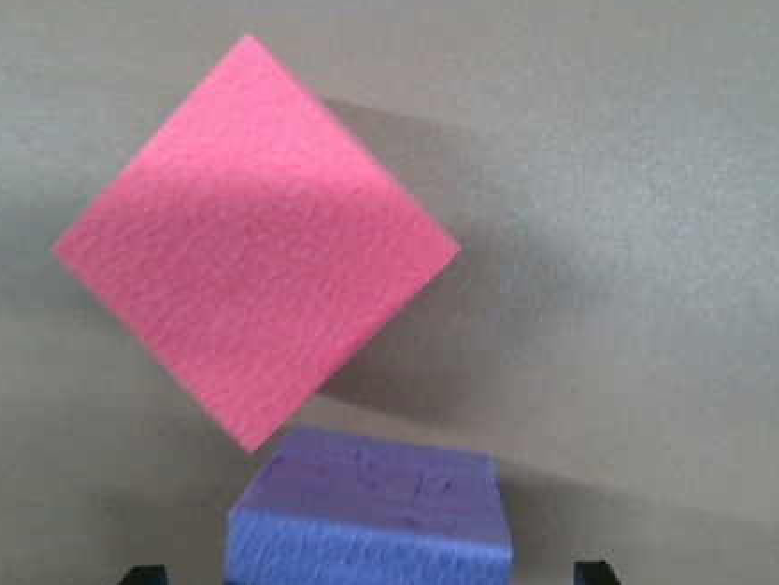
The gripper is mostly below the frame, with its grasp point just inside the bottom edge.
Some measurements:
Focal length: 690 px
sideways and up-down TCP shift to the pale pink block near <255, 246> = left by 22 mm; up by 78 mm
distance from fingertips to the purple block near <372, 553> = 32 mm
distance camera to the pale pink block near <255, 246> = 136 mm
